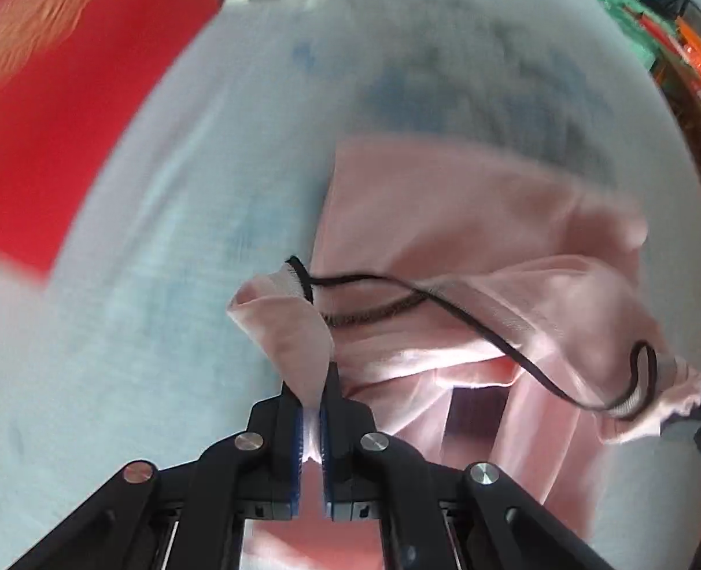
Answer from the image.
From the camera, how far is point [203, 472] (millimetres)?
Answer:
61 millimetres
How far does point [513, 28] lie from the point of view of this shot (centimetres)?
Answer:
32.6 centimetres
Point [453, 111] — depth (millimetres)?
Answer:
264 millimetres
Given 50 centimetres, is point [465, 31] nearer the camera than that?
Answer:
Yep
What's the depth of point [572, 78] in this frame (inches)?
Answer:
11.7 inches
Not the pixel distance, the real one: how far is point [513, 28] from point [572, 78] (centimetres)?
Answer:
10.2 centimetres
